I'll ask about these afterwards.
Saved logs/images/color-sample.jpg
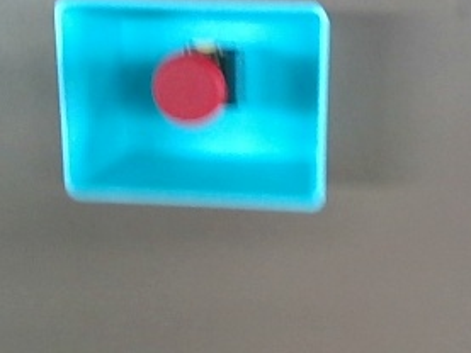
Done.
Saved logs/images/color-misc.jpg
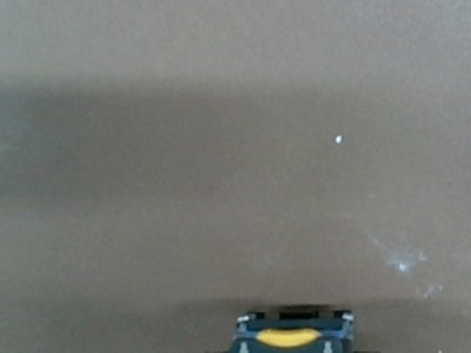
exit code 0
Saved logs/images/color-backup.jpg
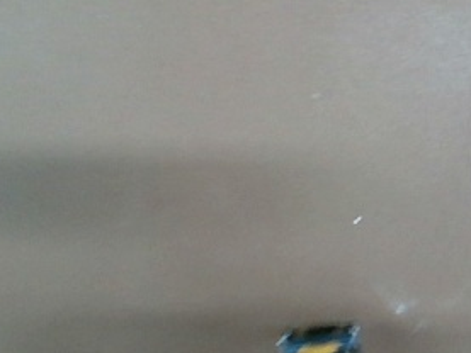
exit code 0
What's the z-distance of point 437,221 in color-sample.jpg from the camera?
~16.3 inches
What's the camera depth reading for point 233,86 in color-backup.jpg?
~10.0 inches
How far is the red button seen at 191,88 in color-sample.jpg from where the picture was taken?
~13.5 inches
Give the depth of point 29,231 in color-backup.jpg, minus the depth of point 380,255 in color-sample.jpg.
-6.3 inches
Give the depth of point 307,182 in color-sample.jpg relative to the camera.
~15.2 inches
